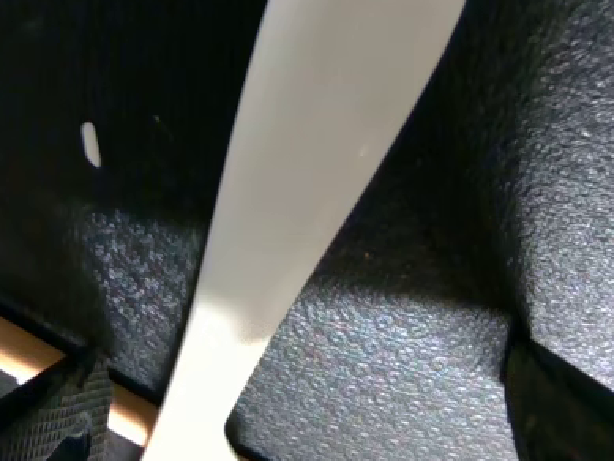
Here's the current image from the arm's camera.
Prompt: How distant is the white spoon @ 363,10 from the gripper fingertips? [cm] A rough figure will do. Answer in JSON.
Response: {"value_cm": 7}

